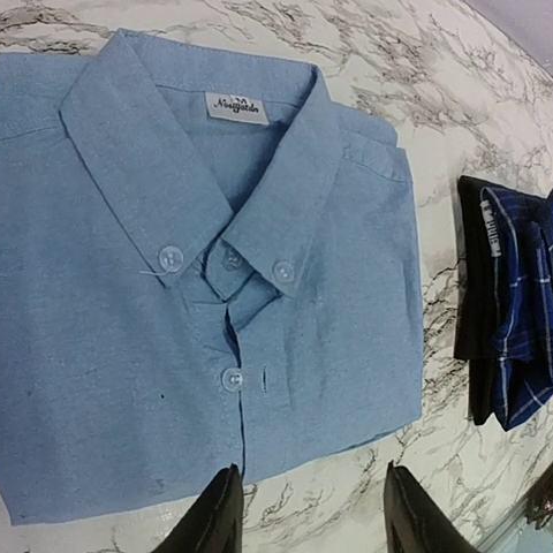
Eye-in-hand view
Splitting the image down the middle and listing items per half, on which half's list, right or left, does the collar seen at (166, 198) not appear?
Options: left | right
=> right
To centre the collar in the photo, should the collar be slid left or right, as seen from the camera?
Options: left | right
=> right
Suppose a fan blew on the plaid shirt seen at (537, 235) from the side that faces the centre of the picture. Which way would it get pushed, left or right?
Options: right | left
=> right
Does the left half of the photo contain less or more of the plaid shirt seen at (537, 235) than the right half?
Options: less | more
=> less
